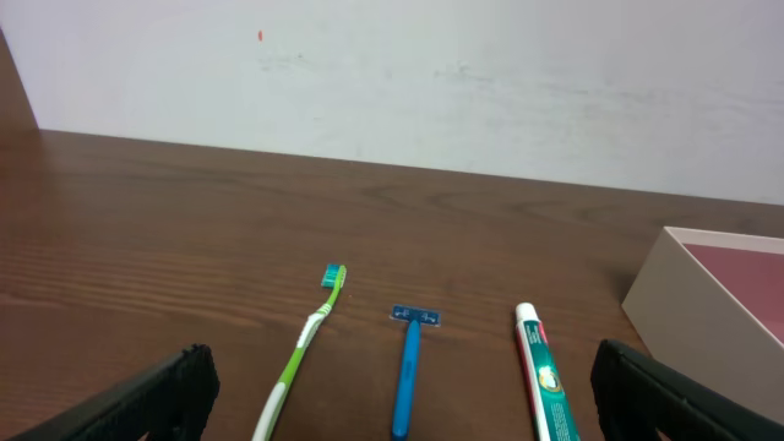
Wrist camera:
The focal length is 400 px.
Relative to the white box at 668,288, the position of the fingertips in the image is lower.
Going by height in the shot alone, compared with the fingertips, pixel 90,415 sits lower.
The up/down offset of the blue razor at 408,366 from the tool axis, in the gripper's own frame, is 14.2 cm down.
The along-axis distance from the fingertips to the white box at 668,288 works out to 19.4 cm.
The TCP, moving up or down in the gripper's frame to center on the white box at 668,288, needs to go 11.7 cm down.
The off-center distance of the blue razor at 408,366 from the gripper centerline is 0.9 cm to the right.
